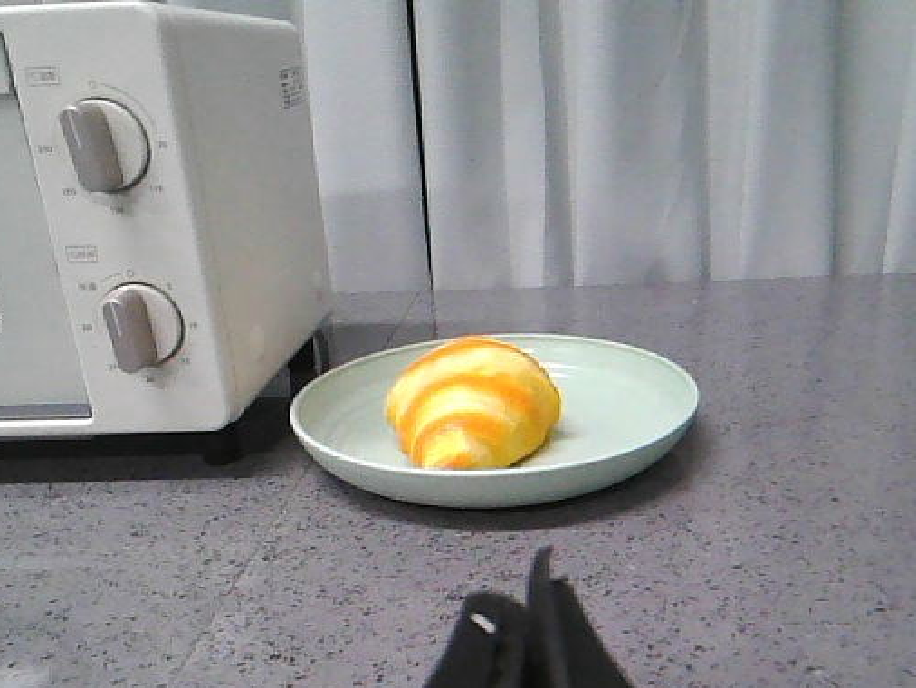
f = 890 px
(1) Would the plate seen at (629, 399) be cut away before the middle if you cropped the photo bit by bit from its left side?
Solution: no
(2) Would tapping the plate seen at (629, 399) from the right move it closer to the middle of the image?
Solution: yes
